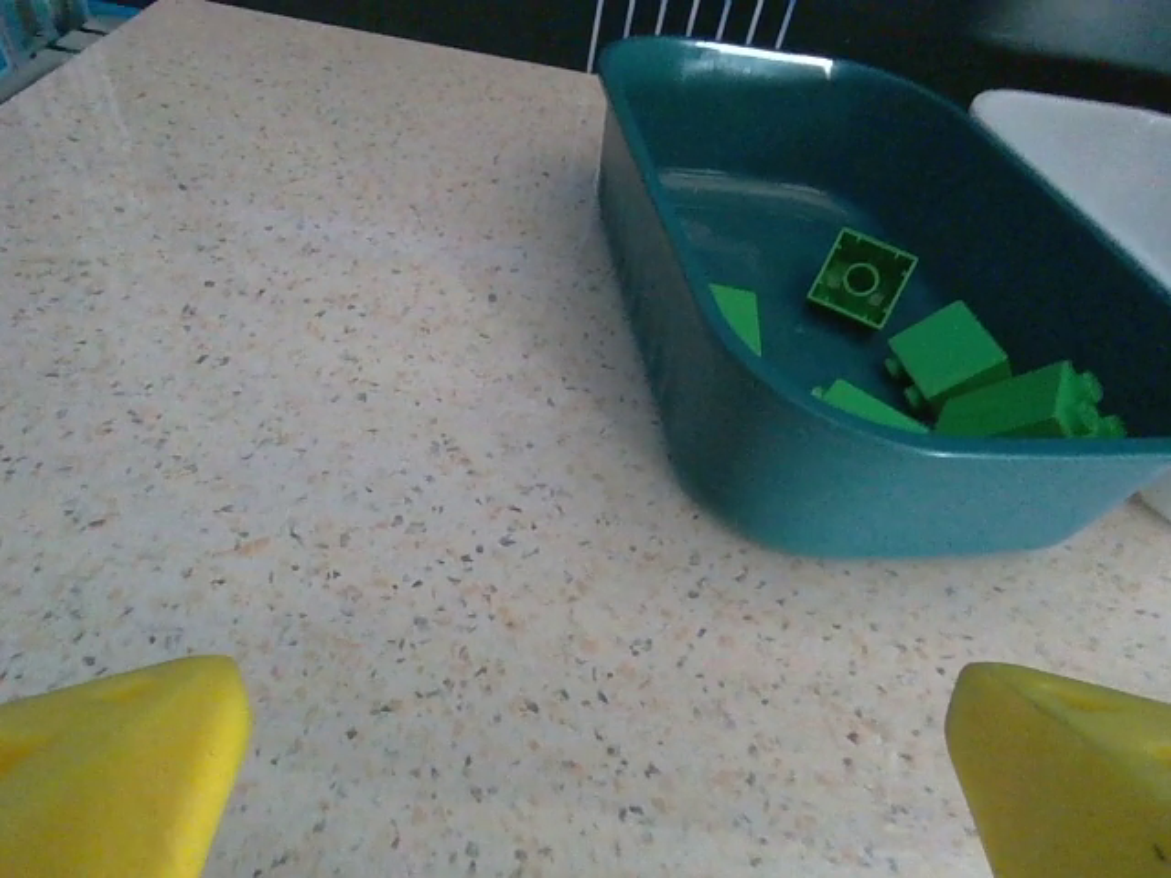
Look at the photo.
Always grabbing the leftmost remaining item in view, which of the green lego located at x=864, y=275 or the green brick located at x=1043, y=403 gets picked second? the green brick
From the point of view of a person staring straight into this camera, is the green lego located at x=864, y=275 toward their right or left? left
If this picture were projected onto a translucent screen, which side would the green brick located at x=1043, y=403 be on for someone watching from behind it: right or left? left
